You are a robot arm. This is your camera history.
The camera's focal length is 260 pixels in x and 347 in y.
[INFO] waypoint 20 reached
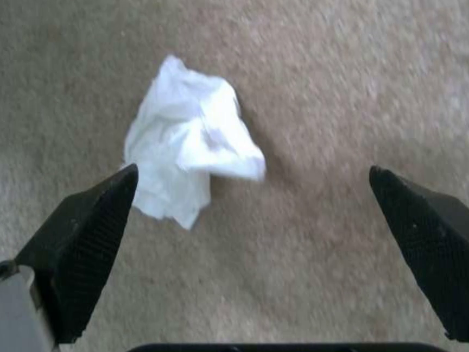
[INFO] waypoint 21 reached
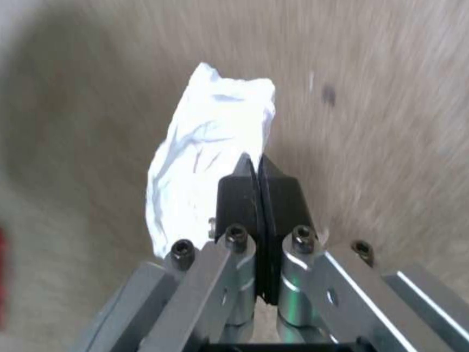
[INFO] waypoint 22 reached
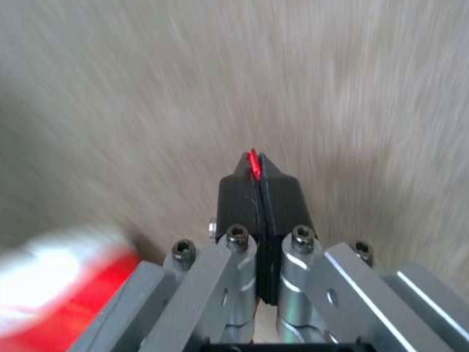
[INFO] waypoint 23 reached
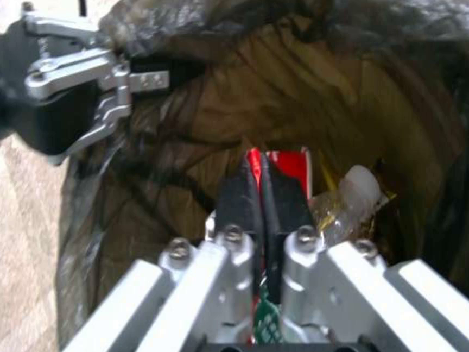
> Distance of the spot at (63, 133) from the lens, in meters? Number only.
0.183
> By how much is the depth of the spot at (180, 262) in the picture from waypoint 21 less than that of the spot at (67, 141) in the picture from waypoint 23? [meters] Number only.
0.101
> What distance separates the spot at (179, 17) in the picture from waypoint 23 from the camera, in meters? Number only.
0.186
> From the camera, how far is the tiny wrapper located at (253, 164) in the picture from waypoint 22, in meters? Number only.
0.133
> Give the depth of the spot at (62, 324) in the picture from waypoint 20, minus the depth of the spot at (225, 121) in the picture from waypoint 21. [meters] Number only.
-0.075
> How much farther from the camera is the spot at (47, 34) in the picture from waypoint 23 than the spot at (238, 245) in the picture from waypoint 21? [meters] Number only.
0.086
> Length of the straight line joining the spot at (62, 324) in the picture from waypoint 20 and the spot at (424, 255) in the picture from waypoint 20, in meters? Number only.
0.112
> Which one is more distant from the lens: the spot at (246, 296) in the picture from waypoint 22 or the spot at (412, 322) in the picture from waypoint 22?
spot at (246, 296) in the picture from waypoint 22
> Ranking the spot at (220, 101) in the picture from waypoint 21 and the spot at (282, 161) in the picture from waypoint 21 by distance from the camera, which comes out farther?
spot at (282, 161) in the picture from waypoint 21
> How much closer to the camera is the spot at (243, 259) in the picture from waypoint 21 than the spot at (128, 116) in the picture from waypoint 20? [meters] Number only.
0.102
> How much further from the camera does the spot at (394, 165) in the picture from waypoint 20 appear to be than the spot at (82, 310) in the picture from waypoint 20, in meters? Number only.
0.079
